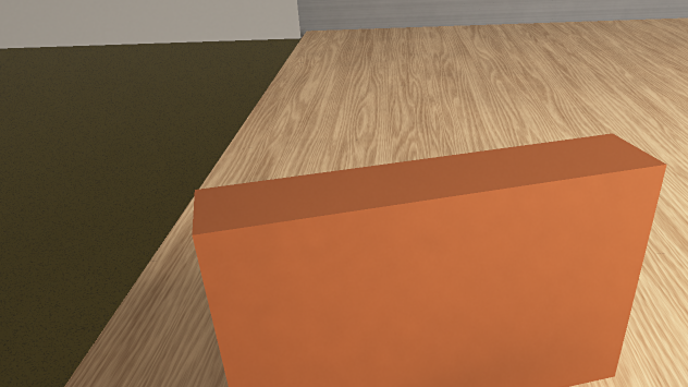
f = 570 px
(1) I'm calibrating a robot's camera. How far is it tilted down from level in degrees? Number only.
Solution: 26
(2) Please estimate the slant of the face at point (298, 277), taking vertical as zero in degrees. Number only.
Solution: 0
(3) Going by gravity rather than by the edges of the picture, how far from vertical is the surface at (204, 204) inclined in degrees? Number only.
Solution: 90
